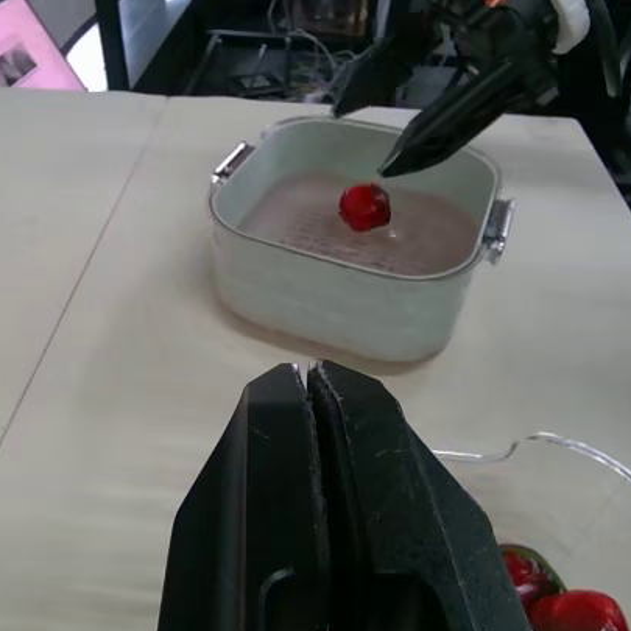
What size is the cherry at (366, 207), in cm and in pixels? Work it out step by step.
Real size: about 3.0 cm
Opposite edges: (340, 207), (390, 207)
Size in the image = 390 - 340 = 50 px
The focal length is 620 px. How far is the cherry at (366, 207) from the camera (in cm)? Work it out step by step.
Depth = focal length * real size / size in the image = 620 * 3.0 / 50 = 37.2 cm
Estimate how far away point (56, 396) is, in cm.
32.9
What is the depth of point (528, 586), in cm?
23.3
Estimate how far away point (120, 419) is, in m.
0.318
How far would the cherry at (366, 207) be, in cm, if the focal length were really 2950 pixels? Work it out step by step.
Depth = focal length * real size / size in the image = 2950 * 3.0 / 50 = 177.0 cm
